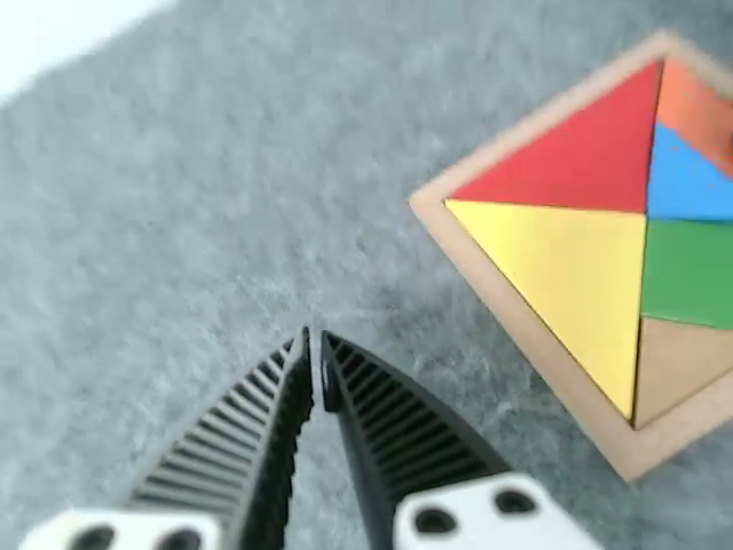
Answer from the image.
Say how much deeper the spot at pixel x=436, y=308 sits than the wood-coloured triangle at pixel x=677, y=356. (Unit: centimeters) Answer: Approximately 4cm.
Which object has the greater depth, the spot at pixel x=250, y=283 or the spot at pixel x=615, y=134? Answer: The spot at pixel x=250, y=283.
What's the distance to the spot at pixel x=402, y=392 from the camera position (centimeters)? Answer: Approximately 10cm.
What's the range from the camera to the spot at pixel x=584, y=206 (centimeters)? Answer: Approximately 18cm.
Range to the spot at pixel x=503, y=415 (centimeters)? Answer: Approximately 17cm.
How far from the camera would you say the spot at pixel x=108, y=379 is (centimeters)? Answer: Approximately 22cm.
Judging from the image, how far is the spot at pixel x=503, y=415 from the wood-coloured triangle at pixel x=677, y=356 (centimeters)? Answer: Approximately 5cm.
